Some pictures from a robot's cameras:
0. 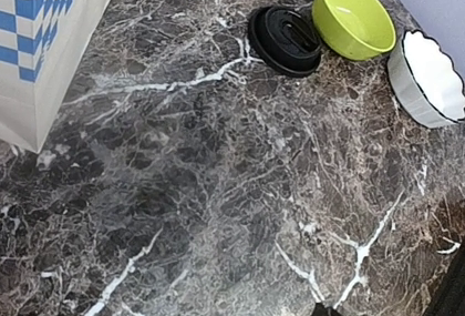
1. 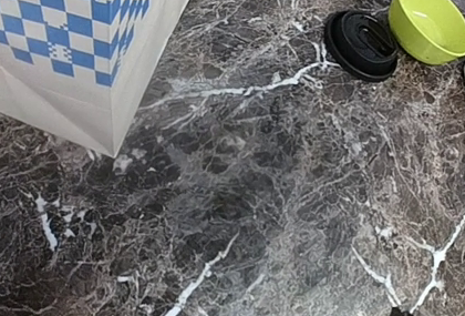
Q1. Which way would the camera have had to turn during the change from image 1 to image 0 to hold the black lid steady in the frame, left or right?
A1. left

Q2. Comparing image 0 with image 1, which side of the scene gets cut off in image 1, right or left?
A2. right

